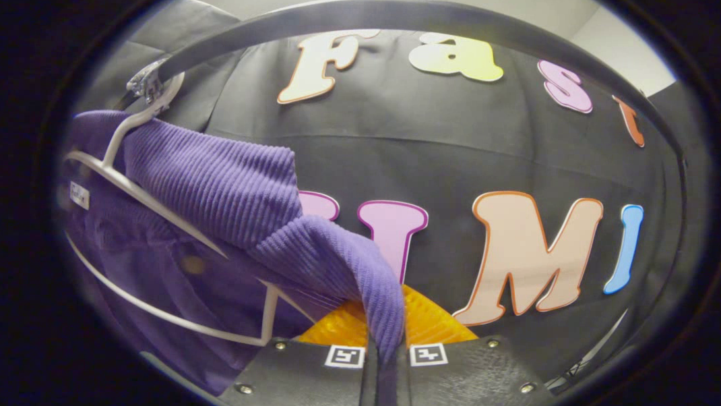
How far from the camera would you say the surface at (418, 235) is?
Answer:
Looks like 36.1 cm.
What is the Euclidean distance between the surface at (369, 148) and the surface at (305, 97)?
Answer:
About 24.7 cm.
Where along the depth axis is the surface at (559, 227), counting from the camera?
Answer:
Close to 27.7 cm.
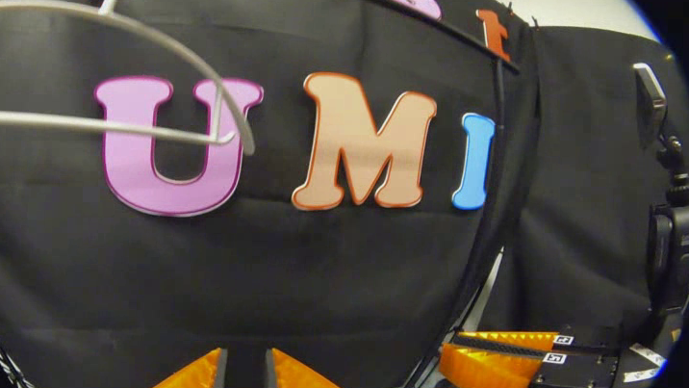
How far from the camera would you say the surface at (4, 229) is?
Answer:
Looks like 31.2 cm.
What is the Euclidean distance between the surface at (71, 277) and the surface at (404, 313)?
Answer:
About 83.2 cm.
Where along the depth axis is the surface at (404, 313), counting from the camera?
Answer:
Close to 79.5 cm.
